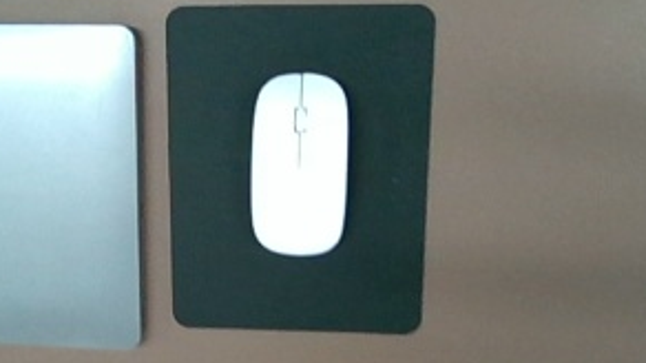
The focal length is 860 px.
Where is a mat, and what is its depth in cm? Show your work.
Location: (209, 189)
Edges: (300, 5), (300, 330)
Span in pixels = 330 − 5 = 325 px
Physical span ≈ 20.7 cm
Depth = focal length × physical span / span in pixels = 860 × 20.7 / 325 = 54.8 cm
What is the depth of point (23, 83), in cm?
54.3
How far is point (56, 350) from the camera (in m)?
0.59
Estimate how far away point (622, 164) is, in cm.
52.2
